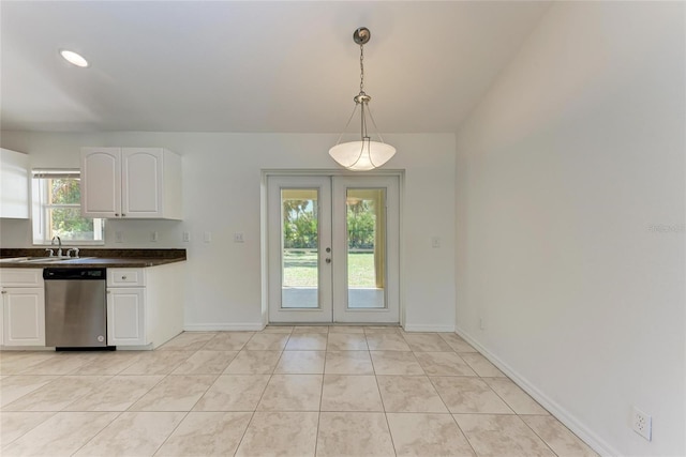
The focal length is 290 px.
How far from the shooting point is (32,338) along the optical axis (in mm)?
2863

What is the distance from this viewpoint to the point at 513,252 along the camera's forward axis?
7.88 feet

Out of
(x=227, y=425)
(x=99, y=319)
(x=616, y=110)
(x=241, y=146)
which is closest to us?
(x=616, y=110)

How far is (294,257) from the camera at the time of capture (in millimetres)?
3801

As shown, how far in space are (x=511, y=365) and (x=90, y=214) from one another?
4.32 m

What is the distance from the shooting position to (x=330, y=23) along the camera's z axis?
7.18 feet

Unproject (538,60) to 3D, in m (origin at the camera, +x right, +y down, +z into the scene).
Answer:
(1.41, -1.21, 2.12)

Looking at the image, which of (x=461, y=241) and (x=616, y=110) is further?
(x=461, y=241)

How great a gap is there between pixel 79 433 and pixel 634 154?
3.39 m

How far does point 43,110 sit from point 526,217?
4769 millimetres

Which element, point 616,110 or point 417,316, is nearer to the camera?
point 616,110

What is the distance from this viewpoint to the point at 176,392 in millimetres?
2193

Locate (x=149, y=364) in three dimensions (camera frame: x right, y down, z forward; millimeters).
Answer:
(-1753, 1233, 2664)

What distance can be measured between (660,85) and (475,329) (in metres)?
2.43

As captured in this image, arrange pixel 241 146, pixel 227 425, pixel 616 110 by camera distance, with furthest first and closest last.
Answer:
pixel 241 146 > pixel 227 425 > pixel 616 110

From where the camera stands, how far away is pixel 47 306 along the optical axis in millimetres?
2857

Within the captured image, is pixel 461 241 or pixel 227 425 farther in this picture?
pixel 461 241

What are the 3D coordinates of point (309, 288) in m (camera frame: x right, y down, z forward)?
(-0.44, 0.78, 3.81)

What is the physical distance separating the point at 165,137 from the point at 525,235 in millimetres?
3883

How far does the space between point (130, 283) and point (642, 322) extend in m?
3.80

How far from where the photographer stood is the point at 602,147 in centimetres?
159

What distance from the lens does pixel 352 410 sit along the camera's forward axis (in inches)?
77.5

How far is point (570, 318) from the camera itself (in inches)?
71.6
